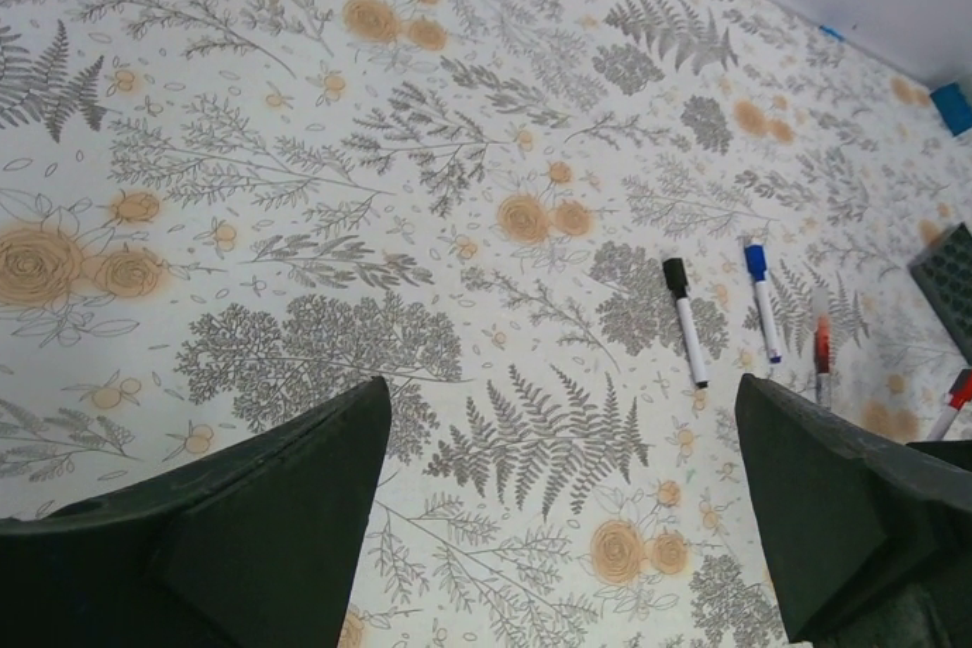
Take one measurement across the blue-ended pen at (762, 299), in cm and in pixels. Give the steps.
Actual size ≈ 10.2 cm
Endpoints: (753, 246), (773, 363)
Size in the image = √((773 - 753)² + (363 - 246)²) = 119 px
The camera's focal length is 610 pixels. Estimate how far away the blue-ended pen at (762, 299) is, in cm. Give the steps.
Distance = focal length · actual size / size in the image = 610 · 10.2 / 119 = 52.3 cm
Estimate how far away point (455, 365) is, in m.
0.385
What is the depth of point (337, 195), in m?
0.385
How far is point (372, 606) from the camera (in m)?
0.324
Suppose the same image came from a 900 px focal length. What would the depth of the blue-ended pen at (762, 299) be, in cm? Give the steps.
Distance = focal length · actual size / size in the image = 900 · 10.2 / 119 = 77.1 cm
